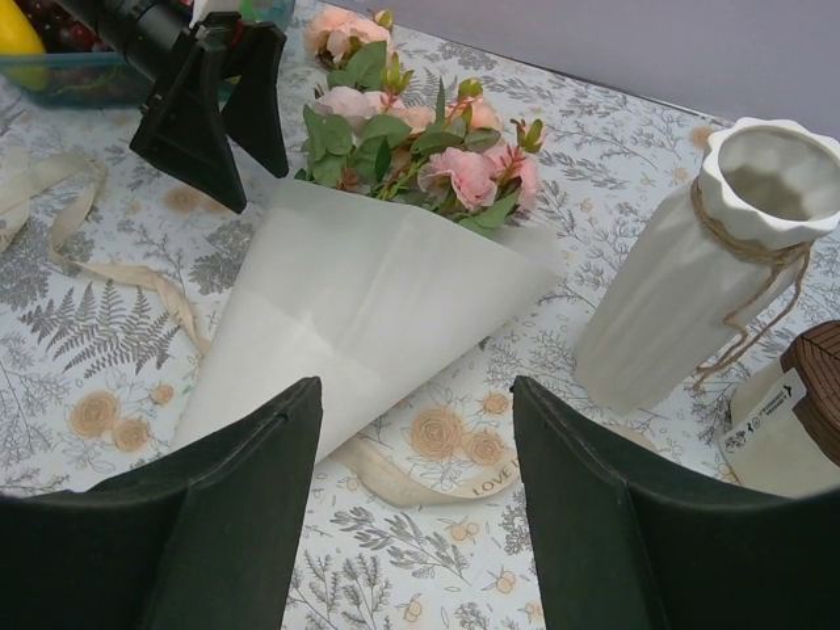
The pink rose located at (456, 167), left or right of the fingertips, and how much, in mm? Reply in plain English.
The side-to-side move that centers the gripper on the pink rose located at (456, 167) is 32mm to the right.
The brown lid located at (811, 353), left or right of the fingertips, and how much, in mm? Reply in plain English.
The side-to-side move that centers the gripper on the brown lid located at (811, 353) is 255mm to the right.
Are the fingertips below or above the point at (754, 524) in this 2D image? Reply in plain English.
The fingertips appear above the point at (754, 524) in the 2D image.
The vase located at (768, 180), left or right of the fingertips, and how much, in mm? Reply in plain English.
The side-to-side move that centers the gripper on the vase located at (768, 180) is 181mm to the right.
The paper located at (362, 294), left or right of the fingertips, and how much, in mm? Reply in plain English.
The side-to-side move that centers the gripper on the paper located at (362, 294) is 42mm to the left.
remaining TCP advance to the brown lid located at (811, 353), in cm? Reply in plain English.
To be level with the brown lid located at (811, 353), the gripper must still advance 11.6cm.
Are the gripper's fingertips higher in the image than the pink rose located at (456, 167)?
No.
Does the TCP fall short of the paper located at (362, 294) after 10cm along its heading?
Yes.
